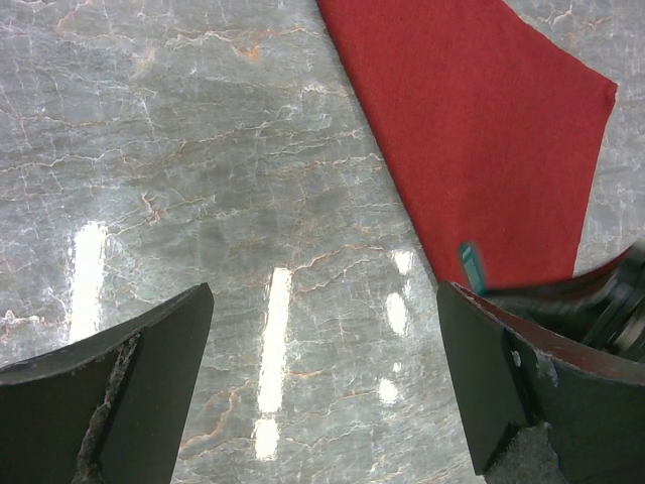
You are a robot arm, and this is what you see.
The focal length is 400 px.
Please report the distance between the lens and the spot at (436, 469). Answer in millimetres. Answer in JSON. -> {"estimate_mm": 414}
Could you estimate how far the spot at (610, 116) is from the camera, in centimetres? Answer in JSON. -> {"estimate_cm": 49.8}
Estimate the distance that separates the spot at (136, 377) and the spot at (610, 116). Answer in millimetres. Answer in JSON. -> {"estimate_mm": 606}
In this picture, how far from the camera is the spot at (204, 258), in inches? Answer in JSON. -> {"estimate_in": 11.8}
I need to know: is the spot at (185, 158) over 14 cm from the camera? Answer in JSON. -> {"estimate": true}
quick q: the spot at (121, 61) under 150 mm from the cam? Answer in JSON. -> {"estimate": false}
